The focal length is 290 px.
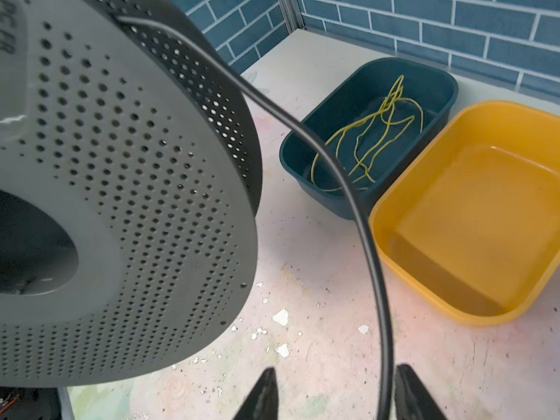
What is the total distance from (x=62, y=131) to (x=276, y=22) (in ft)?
2.575

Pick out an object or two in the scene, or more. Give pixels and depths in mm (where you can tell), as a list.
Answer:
- black cable (359,212)
- perforated grey spool (114,145): 107 mm

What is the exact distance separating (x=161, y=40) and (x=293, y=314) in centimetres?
28.7

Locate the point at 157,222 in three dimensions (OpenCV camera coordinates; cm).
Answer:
(-4.6, 0.5, 12.5)

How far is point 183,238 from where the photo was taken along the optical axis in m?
0.129

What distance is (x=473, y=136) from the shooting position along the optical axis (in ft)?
1.135

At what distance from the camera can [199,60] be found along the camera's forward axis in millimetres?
151

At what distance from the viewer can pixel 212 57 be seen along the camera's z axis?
145mm

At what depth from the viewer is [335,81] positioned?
56.4 cm

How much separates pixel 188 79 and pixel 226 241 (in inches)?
3.15

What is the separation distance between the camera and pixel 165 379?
1.230 feet

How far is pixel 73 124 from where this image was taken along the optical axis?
0.339ft

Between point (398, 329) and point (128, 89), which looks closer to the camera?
point (128, 89)

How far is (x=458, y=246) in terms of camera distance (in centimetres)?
30.4

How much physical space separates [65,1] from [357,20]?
66.2 cm

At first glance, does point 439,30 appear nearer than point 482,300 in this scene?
No

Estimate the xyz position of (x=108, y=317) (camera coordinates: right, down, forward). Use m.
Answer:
(-0.080, 0.048, 0.156)

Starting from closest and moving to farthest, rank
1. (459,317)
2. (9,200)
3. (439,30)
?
(9,200) < (459,317) < (439,30)
